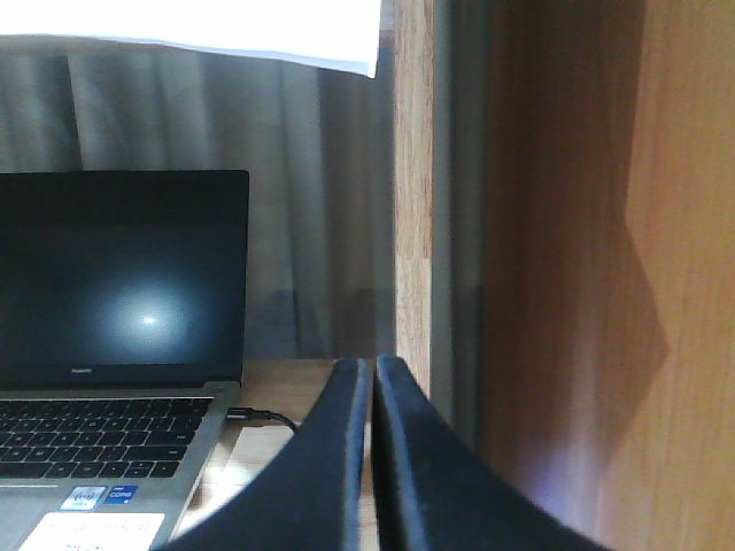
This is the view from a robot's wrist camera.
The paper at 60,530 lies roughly 34 cm from the fingertips.
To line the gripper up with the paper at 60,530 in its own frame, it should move 19 cm left and 22 cm down.
